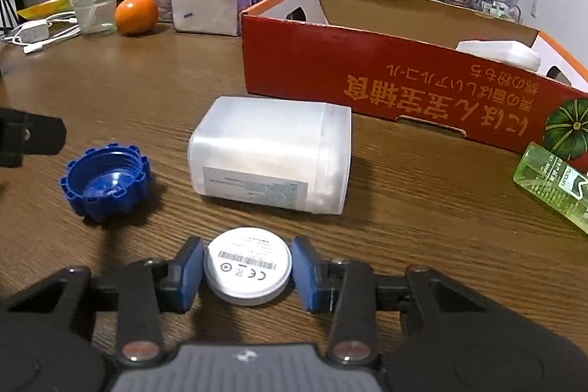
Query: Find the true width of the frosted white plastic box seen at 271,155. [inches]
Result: 3.2
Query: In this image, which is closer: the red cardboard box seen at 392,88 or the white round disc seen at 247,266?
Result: white round disc
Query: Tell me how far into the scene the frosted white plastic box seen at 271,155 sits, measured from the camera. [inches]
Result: 6.9
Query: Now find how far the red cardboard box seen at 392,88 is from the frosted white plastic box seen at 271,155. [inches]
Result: 5.2
